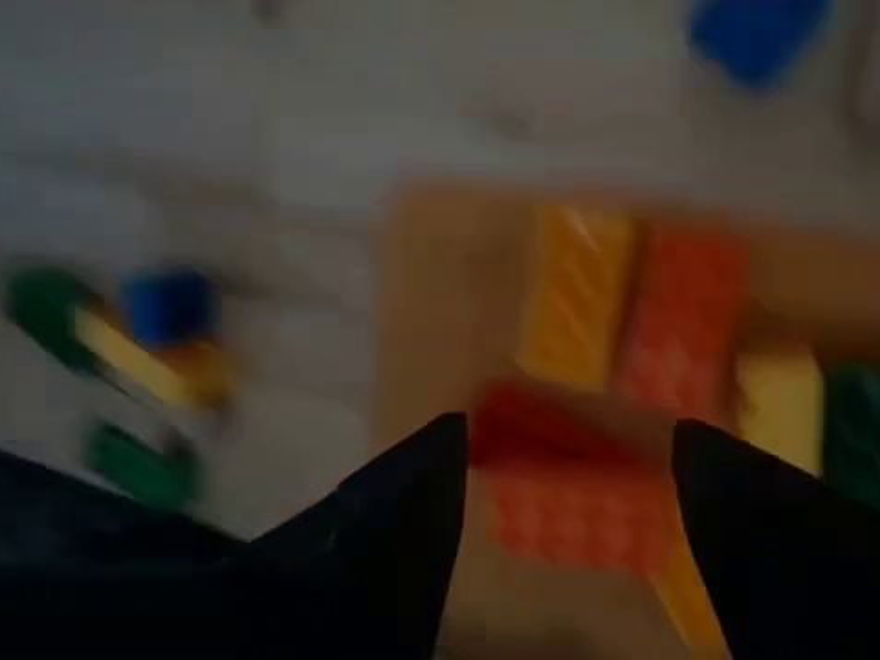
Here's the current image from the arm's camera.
(1) Locate the small yellow brick at (781,387) first; is the blue block at (171,296) on its left or right side in the image?
Solution: left
(2) Seen from the camera, does the small yellow brick at (781,387) appear farther or closer than the blue block at (171,296)?
Solution: closer
